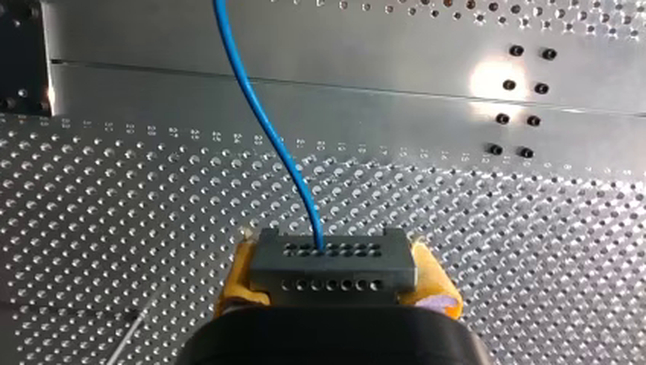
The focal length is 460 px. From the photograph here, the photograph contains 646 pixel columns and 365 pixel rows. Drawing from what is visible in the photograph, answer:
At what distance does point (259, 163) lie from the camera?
0.446 metres

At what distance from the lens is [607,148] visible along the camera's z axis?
44.1 centimetres

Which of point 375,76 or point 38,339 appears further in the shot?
point 38,339

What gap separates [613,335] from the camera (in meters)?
0.507

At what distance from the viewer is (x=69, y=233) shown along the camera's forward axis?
1.524 ft

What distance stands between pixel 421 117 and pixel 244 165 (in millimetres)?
174

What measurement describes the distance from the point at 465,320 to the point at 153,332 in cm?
34.0

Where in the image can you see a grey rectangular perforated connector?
[334,262]

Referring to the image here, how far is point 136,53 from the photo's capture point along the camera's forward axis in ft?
1.349

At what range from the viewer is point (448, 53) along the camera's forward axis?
1.353ft

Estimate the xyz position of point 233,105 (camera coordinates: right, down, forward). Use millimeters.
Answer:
(-85, -83, 426)

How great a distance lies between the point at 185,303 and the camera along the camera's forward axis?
0.491 meters

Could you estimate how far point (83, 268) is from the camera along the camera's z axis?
47.7 centimetres

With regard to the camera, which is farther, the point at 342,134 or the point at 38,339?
the point at 38,339

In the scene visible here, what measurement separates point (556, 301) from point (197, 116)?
418 millimetres

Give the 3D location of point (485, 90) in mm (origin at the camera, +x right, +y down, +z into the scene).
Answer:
(147, -97, 423)

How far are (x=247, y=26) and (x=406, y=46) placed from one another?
141mm

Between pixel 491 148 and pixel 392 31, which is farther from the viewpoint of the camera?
pixel 491 148
